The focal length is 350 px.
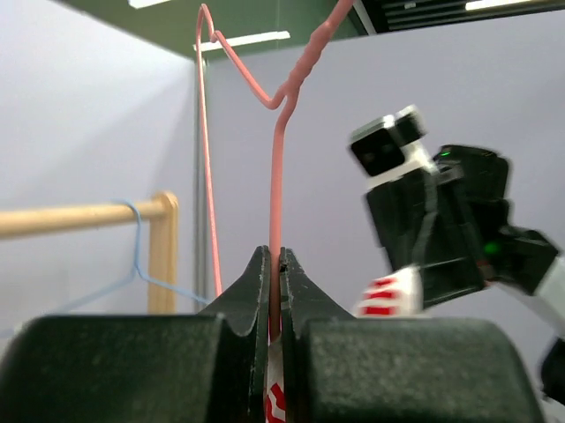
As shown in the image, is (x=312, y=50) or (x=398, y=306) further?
(x=398, y=306)

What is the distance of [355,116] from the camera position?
0.814m

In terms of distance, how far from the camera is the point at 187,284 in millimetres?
1008

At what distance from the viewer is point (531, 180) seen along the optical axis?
2.216ft

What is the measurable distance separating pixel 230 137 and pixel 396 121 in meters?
0.730

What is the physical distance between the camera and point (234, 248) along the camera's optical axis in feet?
3.253

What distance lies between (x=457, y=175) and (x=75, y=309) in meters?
0.745

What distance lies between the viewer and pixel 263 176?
0.931 m

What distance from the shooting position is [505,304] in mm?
698

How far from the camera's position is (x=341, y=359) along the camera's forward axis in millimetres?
32

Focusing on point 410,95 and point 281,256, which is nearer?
point 281,256

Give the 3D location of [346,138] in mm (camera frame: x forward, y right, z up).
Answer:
(825, 150, 182)

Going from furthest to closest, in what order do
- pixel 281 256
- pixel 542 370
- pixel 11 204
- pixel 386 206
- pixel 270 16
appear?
pixel 270 16 > pixel 11 204 > pixel 542 370 > pixel 386 206 > pixel 281 256

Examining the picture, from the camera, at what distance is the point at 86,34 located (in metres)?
0.659

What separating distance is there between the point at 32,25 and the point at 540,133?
37.07 inches

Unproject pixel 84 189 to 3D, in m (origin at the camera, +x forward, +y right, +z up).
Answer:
(0.690, -0.403, 0.050)

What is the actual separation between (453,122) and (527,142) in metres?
0.143
